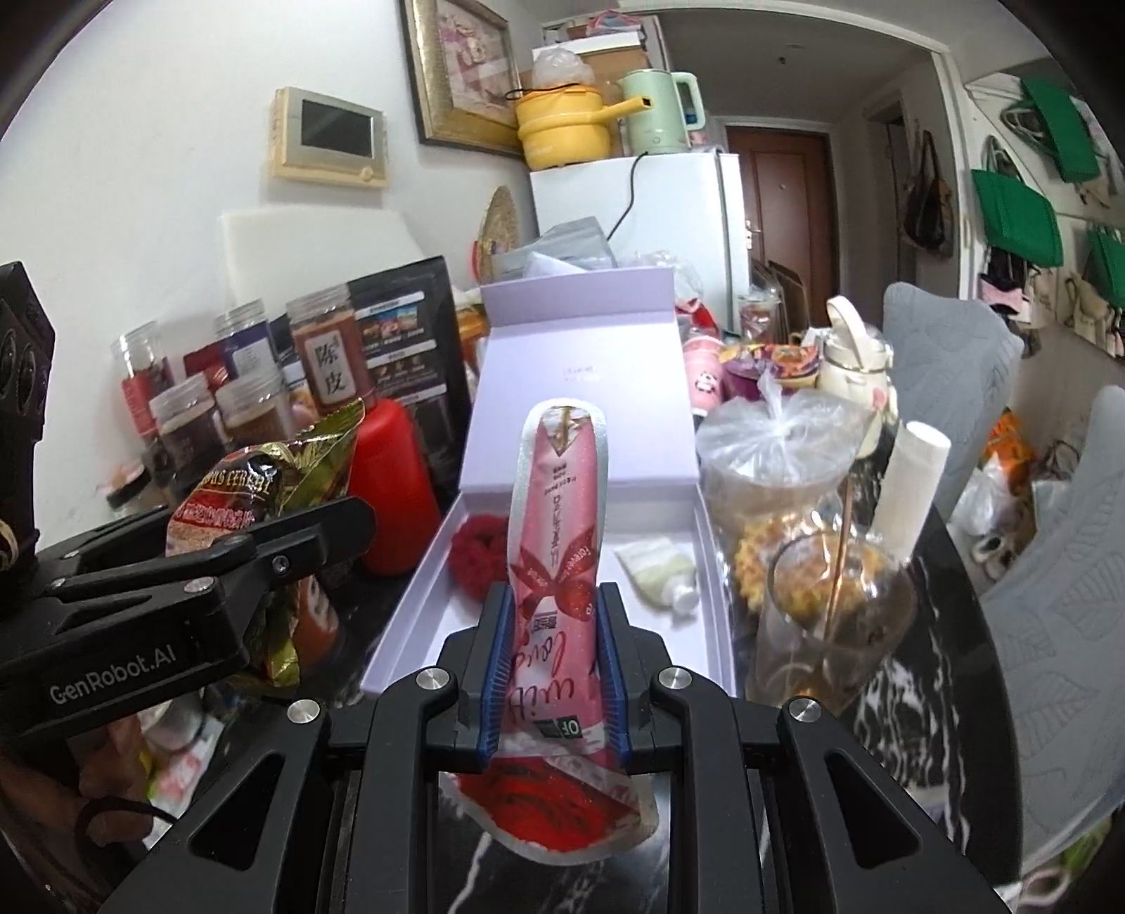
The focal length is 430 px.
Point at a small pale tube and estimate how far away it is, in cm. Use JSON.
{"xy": [657, 570], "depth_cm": 33.2}
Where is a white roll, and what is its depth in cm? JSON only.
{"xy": [910, 484], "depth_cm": 26.0}
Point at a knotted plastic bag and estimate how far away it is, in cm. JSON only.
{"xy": [773, 450], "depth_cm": 31.8}
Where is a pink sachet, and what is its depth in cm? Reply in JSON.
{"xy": [558, 520], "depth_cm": 12.7}
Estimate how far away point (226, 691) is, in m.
0.266
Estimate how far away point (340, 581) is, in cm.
35.8
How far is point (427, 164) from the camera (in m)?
0.656
